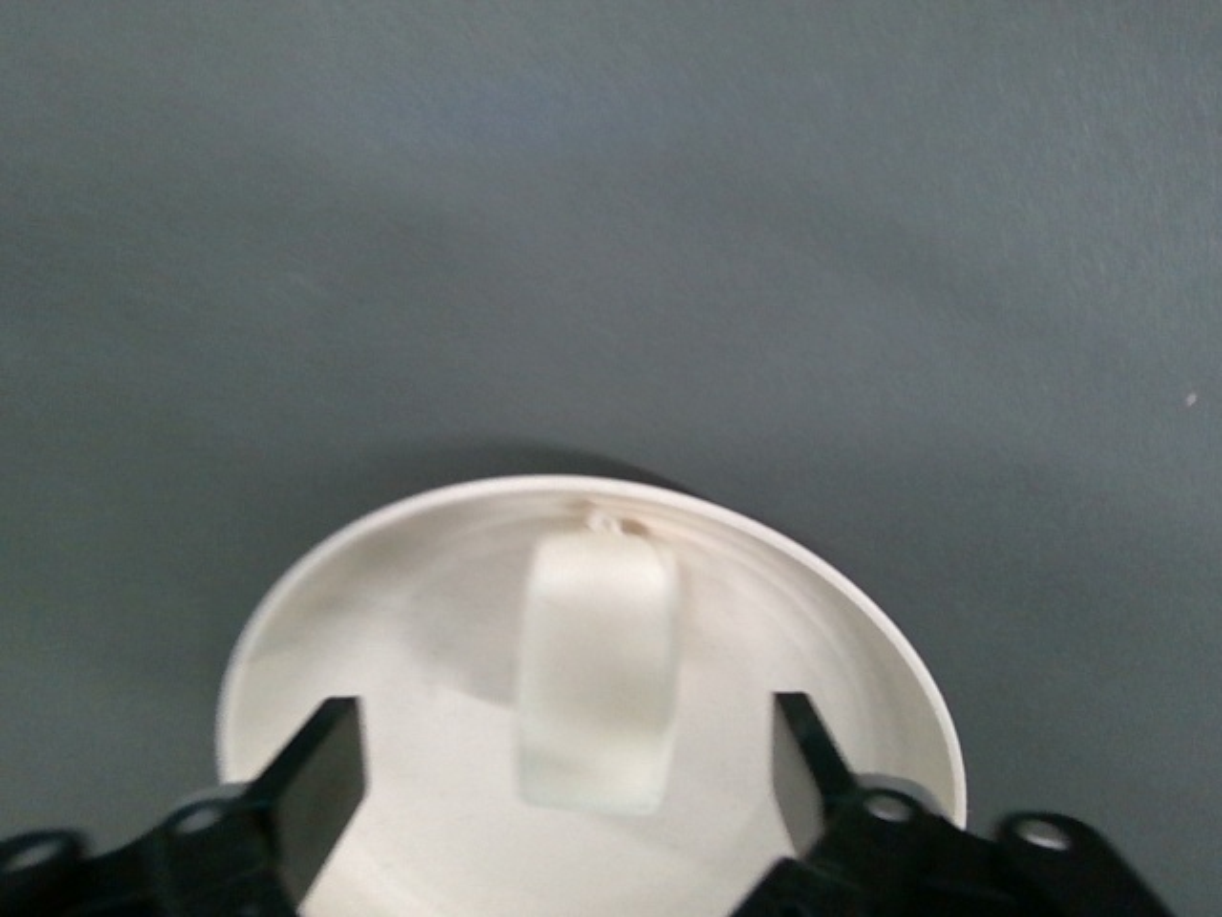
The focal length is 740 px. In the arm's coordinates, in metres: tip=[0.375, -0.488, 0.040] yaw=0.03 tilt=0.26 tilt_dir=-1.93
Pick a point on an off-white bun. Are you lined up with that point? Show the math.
Off-white bun: pixel (598, 671)
Where the gripper would land: (582, 696)
Error right in the image ≈ 0.003 m
Error up in the image ≈ 0.006 m
Image right, in the arm's axes = (cos(yaw), sin(yaw)) = (cos(0.03), sin(0.03)) = (1.000, 0.030)
Image up, in the arm's axes = (-sin(yaw), cos(yaw)) = (-0.030, 1.000)
Move = error right * image right + error up * image up = 0.003 * (1.000, 0.030) + 0.006 * (-0.030, 1.000) = (0.003, 0.006) m
Goal = tip + move = (0.375, -0.488) + (0.003, 0.006) = (0.378, -0.482) m
Length of the move = sqrt(0.003^2 + 0.006^2) = 0.007 m
Lined up (within 0.02 m)? 0.007 < 0.02, so yes
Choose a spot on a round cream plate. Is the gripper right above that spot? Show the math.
Round cream plate: pixel (382, 595)
Where the gripper would land: (582, 696)
Error right in the image ≈ -0.059 m
Error up in the image ≈ 0.015 m
Image right, in the arm's axes = (cos(yaw), sin(yaw)) = (cos(0.03), sin(0.03)) = (1.000, 0.030)
Image up, in the arm's axes = (-sin(yaw), cos(yaw)) = (-0.030, 1.000)
Move = error right * image right + error up * image up = -0.059 * (1.000, 0.030) + 0.015 * (-0.030, 1.000) = (-0.059, 0.013) m
Goal = tip + move = (0.375, -0.488) + (-0.059, 0.013) = (0.316, -0.475) m
Length of the move = sqrt((-0.059)^2 + 0.013^2) = 0.060 m
Lined up (within 0.02 m)? 0.060 >= 0.02, so no
